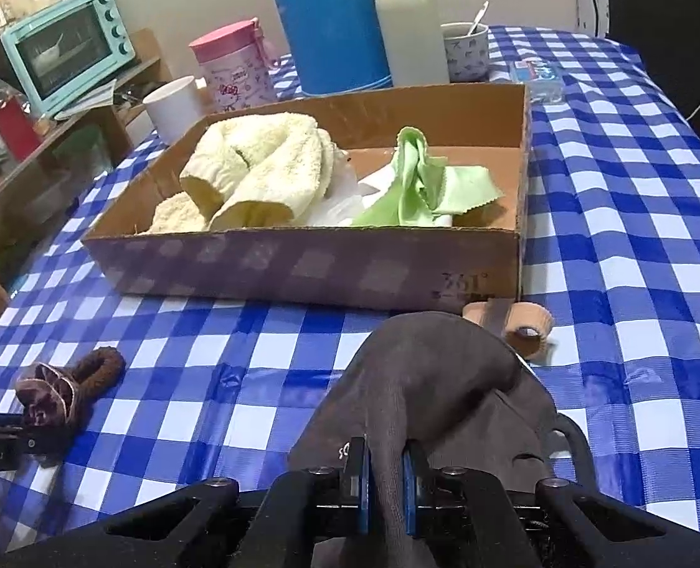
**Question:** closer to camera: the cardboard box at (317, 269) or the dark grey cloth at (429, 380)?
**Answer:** That would be the dark grey cloth.

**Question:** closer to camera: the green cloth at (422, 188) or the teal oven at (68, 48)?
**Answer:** That would be the green cloth.

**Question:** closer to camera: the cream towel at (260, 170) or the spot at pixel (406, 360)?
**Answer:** That would be the spot at pixel (406, 360).

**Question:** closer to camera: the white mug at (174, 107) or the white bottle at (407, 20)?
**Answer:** That would be the white bottle.

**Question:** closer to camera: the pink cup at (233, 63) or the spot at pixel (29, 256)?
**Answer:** That would be the pink cup at (233, 63).

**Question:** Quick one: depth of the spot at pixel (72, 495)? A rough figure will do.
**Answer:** 24 cm, roughly.

